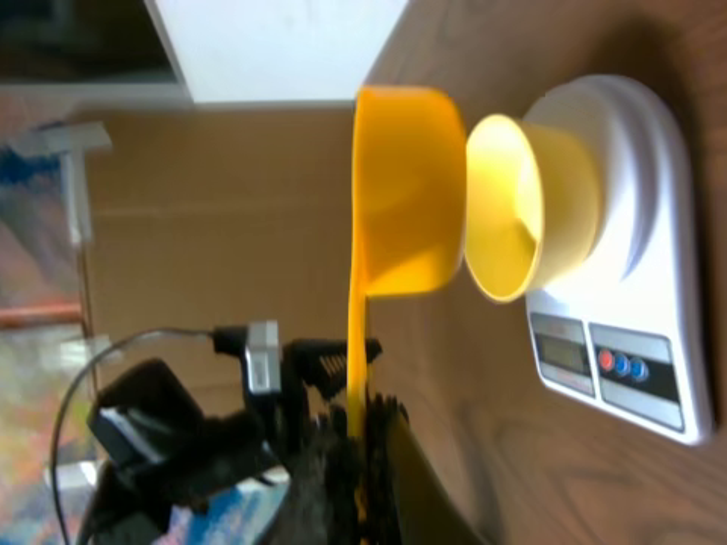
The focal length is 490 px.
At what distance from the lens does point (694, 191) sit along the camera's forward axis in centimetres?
27.3

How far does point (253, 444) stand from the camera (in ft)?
1.280

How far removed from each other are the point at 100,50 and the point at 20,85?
6.79 inches

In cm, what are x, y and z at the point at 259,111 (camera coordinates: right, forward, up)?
(-22.5, 105.3, 34.9)

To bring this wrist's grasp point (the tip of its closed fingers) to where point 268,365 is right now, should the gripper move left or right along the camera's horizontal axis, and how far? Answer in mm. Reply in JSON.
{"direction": "left", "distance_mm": 67}

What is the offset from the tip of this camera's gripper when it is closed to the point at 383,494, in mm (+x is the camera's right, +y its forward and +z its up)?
(6, -29, 5)

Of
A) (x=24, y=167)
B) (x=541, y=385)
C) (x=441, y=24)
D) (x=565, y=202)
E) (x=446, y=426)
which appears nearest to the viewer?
(x=565, y=202)

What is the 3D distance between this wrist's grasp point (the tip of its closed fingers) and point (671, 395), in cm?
25.5

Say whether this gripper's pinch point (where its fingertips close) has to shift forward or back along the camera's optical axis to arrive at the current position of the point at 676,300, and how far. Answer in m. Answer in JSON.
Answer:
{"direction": "forward", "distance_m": 0.170}

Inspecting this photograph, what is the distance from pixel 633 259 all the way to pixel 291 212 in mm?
857

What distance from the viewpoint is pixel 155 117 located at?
1.009 metres

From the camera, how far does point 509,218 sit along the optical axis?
1.211 feet

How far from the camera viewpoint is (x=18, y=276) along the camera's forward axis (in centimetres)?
95.4

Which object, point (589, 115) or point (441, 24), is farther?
point (441, 24)

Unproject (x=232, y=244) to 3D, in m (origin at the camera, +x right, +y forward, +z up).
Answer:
(-0.282, 1.045, 0.060)

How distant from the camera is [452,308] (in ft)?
2.071

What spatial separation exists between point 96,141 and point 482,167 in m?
0.914

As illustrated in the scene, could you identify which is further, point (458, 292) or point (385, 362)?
point (385, 362)

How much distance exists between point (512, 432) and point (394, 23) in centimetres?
62.1

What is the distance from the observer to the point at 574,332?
353 millimetres

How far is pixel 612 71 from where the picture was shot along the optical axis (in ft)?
1.067

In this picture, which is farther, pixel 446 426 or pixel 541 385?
pixel 446 426

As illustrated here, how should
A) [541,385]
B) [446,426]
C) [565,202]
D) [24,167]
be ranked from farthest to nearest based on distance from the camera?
[24,167], [446,426], [541,385], [565,202]

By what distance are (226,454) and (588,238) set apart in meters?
0.310

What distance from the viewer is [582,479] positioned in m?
0.392

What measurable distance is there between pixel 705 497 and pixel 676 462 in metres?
0.023

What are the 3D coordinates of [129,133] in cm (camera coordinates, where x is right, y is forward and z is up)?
(-48.7, 99.9, 28.8)
